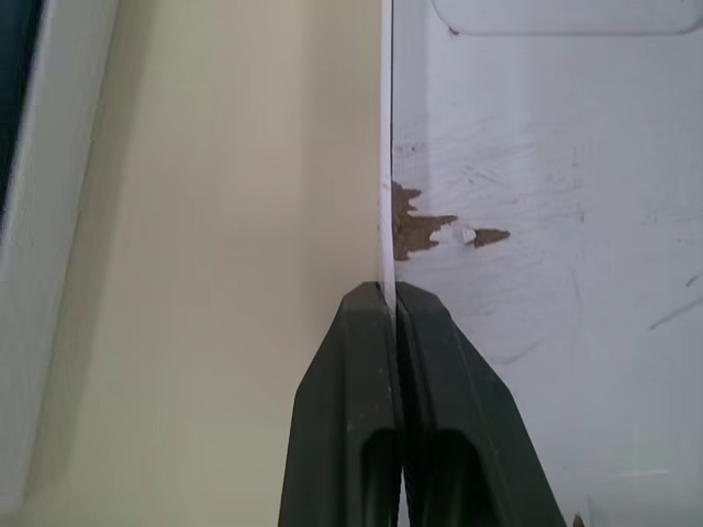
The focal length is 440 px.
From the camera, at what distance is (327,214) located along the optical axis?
0.12 metres

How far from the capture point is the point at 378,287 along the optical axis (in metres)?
0.09

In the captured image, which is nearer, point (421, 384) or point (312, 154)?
point (421, 384)

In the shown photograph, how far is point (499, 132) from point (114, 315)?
0.11 metres

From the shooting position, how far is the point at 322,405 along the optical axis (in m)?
0.06

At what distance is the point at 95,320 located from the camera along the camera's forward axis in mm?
110

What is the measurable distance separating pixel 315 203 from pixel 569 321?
7.3cm

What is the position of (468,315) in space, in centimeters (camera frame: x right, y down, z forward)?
(3.1, 1.3, 10.8)

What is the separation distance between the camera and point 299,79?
0.396 ft

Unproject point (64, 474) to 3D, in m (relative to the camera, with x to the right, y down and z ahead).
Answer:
(-0.069, 0.052, 0.106)

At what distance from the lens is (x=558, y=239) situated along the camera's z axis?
0.12 meters

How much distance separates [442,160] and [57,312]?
105 mm

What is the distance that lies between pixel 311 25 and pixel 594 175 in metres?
0.09

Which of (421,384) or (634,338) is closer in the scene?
(421,384)

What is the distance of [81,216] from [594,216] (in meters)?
0.14

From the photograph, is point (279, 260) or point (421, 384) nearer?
point (421, 384)

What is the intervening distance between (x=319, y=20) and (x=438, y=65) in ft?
0.12

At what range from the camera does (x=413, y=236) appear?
0.11 m

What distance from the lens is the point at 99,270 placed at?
112mm

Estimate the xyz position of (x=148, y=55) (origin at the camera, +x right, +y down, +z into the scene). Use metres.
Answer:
(-0.055, -0.058, 0.119)

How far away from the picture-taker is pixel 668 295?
11.4 centimetres
